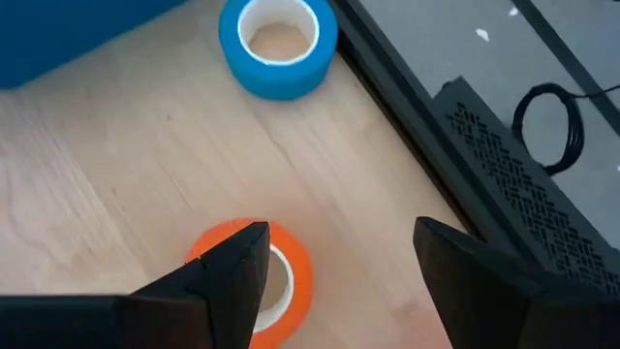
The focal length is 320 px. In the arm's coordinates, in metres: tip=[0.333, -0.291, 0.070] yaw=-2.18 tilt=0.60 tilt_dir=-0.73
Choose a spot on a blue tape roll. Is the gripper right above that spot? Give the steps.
Blue tape roll: at (278, 44)
Going straight down, the gripper lands at: (320, 237)
Error right in the image ≈ -0.026 m
Error up in the image ≈ 0.114 m
Image right, in the arm's axes = (cos(yaw), sin(yaw)) = (cos(-2.18), sin(-2.18)) = (-0.572, -0.820)
Image up, in the arm's axes = (-sin(yaw), cos(yaw)) = (0.820, -0.572)
Move = error right · image right + error up · image up = -0.026 · (-0.572, -0.820) + 0.114 · (0.820, -0.572) = (0.108, -0.044) m
Target = tip + move = (0.333, -0.291) + (0.108, -0.044) = (0.441, -0.335) m
Distance to move = √(0.108² + (-0.044)²) = 0.117 m
Lined up (within 0.02 m)? 0.117 ≥ 0.02, so no
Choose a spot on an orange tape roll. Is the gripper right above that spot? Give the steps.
Orange tape roll: at (298, 282)
Going straight down, the gripper lands at: (320, 237)
Error right in the image ≈ -0.013 m
Error up in the image ≈ -0.022 m
Image right, in the arm's axes = (cos(yaw), sin(yaw)) = (cos(-2.18), sin(-2.18)) = (-0.572, -0.820)
Image up, in the arm's axes = (-sin(yaw), cos(yaw)) = (0.820, -0.572)
Move = error right · image right + error up · image up = -0.013 · (-0.572, -0.820) + (-0.022) · (0.820, -0.572) = (-0.011, 0.023) m
Target = tip + move = (0.333, -0.291) + (-0.011, 0.023) = (0.322, -0.268) m
Distance to move = √((-0.011)² + 0.023²) = 0.025 m
Lined up (within 0.02 m)? 0.025 ≥ 0.02, so no
